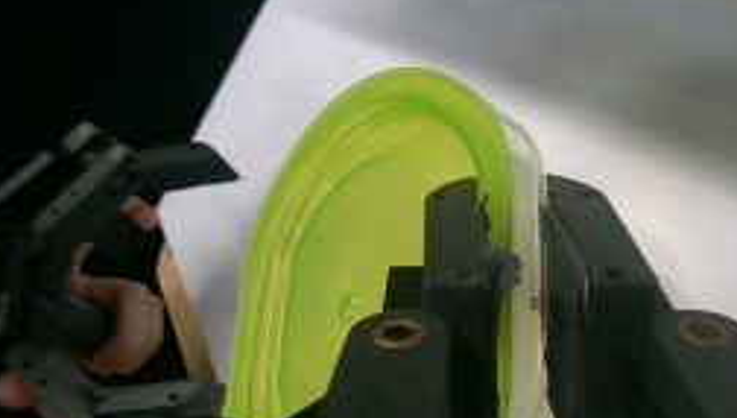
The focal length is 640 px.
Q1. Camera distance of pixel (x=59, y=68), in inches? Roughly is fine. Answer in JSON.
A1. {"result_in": 32}

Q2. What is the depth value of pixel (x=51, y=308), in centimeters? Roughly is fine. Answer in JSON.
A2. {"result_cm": 27}

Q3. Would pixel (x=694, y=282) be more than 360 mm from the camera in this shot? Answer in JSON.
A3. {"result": false}

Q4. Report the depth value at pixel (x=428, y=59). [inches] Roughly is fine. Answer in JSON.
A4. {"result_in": 11}

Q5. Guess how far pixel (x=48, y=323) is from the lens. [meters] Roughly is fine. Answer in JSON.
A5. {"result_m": 0.27}

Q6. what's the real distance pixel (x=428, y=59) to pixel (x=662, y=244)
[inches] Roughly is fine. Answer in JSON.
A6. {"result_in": 6}

